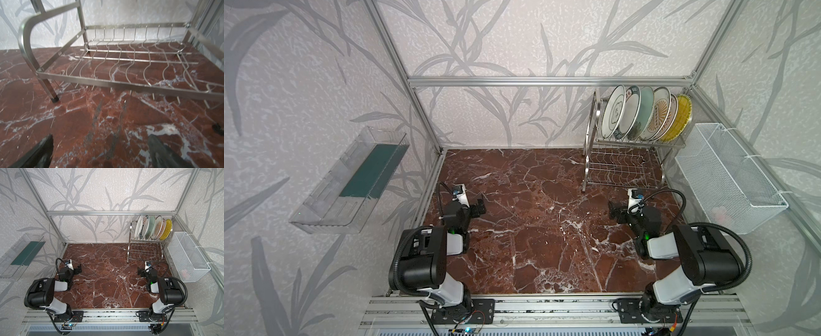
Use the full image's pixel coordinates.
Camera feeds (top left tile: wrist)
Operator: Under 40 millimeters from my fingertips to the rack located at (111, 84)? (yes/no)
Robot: No.
